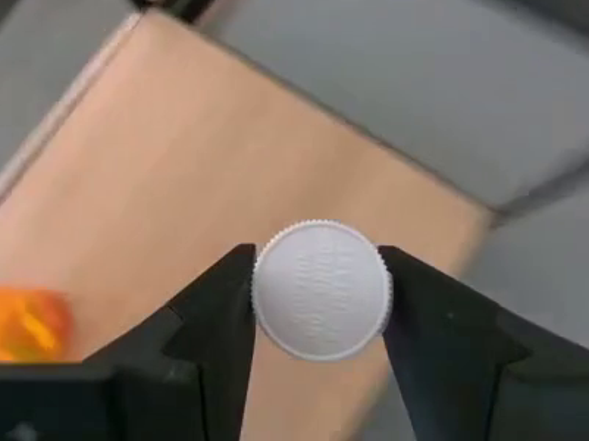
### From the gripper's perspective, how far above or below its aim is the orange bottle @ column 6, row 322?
down by 57mm

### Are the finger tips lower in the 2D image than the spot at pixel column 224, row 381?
no

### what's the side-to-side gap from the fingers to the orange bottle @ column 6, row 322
left by 113mm

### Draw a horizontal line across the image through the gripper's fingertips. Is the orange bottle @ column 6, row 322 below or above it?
below

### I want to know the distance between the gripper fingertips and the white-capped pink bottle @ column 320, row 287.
23mm

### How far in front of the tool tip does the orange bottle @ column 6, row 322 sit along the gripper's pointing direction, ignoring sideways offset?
55mm

